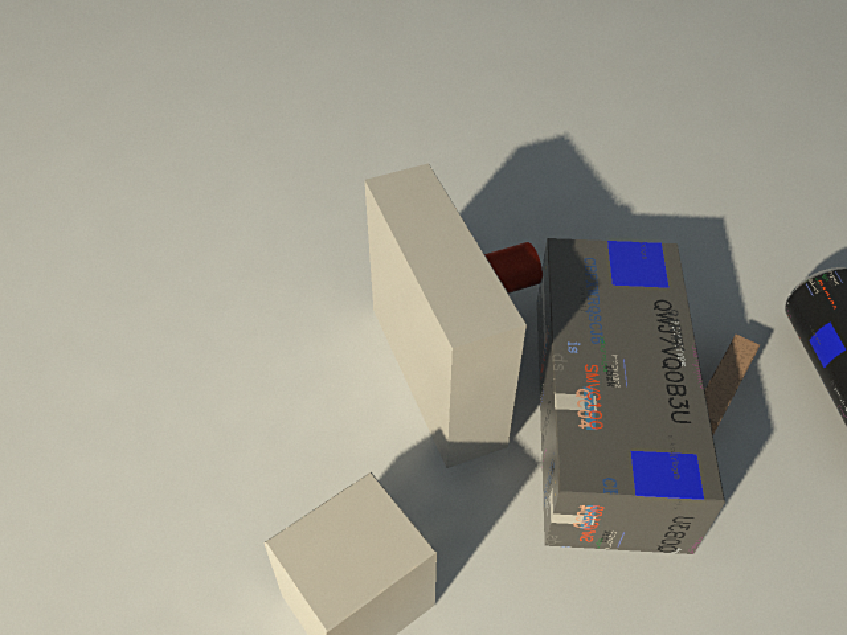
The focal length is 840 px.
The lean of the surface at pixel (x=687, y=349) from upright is 90°.
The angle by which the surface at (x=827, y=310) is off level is 43°.
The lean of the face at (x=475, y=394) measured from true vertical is 0°.
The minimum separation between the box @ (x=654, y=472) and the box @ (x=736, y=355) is 5 mm.
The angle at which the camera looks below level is 51°.
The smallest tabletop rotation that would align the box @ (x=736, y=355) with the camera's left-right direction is 56°.
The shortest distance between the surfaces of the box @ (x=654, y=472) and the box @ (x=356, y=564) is 70 mm.
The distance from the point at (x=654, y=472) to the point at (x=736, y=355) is 137 mm.
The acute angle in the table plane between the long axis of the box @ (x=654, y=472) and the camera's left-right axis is 87°.
